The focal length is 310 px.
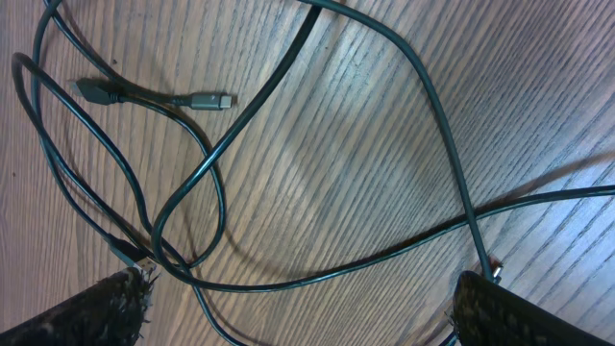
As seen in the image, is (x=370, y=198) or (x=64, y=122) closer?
(x=370, y=198)

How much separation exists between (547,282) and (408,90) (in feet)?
0.463

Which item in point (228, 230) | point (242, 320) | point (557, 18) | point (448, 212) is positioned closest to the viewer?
point (557, 18)

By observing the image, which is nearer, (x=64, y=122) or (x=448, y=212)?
(x=448, y=212)

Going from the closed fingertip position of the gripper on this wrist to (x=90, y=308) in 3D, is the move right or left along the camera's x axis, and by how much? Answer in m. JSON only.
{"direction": "left", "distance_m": 0.048}

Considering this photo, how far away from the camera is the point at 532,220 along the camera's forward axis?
0.175 meters

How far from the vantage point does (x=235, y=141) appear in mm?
211

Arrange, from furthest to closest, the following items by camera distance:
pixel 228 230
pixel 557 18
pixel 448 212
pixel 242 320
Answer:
pixel 242 320, pixel 228 230, pixel 448 212, pixel 557 18

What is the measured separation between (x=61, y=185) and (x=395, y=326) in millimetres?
294

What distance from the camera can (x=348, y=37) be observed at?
0.172 m

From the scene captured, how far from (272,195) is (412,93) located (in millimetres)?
111

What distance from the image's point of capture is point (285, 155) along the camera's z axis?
0.669 ft

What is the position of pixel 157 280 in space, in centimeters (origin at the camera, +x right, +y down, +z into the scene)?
(-13.2, 9.7, 27.6)

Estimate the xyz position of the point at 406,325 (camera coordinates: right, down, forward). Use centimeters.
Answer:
(7.2, 10.9, 22.0)

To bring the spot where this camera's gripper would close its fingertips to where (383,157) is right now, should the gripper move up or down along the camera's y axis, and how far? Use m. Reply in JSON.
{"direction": "up", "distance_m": 0.043}

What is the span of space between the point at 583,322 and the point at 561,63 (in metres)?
0.153

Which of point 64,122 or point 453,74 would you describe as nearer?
point 453,74

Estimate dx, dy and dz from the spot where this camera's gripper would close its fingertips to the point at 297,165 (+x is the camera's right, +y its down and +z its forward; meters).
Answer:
(-0.005, -0.039, 0.109)

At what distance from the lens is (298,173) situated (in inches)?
8.09

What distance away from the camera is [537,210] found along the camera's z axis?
173mm

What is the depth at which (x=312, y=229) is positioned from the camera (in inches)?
8.49

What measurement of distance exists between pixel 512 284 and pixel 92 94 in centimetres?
30.5

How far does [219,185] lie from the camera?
223mm

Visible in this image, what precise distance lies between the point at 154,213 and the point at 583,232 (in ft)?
0.943

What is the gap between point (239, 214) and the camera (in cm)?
22.9

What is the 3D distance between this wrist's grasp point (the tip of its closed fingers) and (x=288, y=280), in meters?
0.149

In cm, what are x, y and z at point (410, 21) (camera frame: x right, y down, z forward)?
(5.5, -7.8, 16.1)
